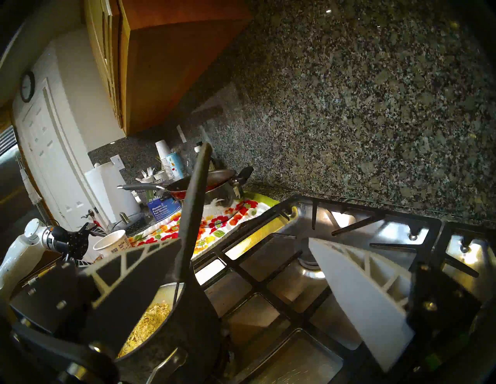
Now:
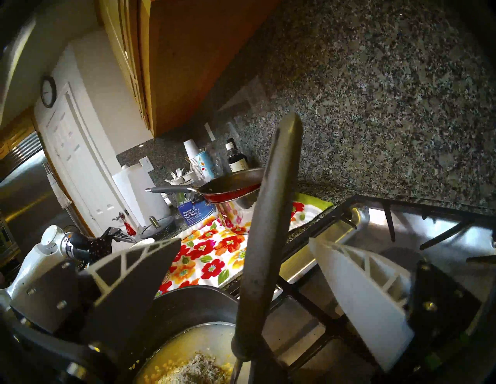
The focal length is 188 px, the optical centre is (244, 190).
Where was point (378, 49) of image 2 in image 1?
[315, 76]
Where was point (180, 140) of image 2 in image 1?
[152, 140]
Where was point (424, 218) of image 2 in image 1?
[342, 212]
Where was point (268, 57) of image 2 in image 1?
[232, 74]
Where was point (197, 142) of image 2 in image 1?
[169, 143]
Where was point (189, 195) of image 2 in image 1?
[159, 193]
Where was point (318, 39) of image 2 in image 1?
[271, 65]
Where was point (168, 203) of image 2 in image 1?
[138, 201]
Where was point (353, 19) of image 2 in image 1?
[298, 50]
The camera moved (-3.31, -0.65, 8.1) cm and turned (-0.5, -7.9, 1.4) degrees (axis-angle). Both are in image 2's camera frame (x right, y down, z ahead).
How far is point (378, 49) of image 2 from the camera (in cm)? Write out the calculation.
In image 1: (315, 76)
Lens distortion: too large to triangulate
Estimated depth: about 24.4 cm
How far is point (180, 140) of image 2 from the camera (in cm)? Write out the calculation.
In image 1: (152, 140)
Lens distortion: small
Without the rotation = (152, 140) rotated by (0.5, 7.9, -1.4) degrees = (181, 143)
Disparity in y = 143 - 140 = 3 px, too small to triangulate
Estimated depth: about 150.3 cm
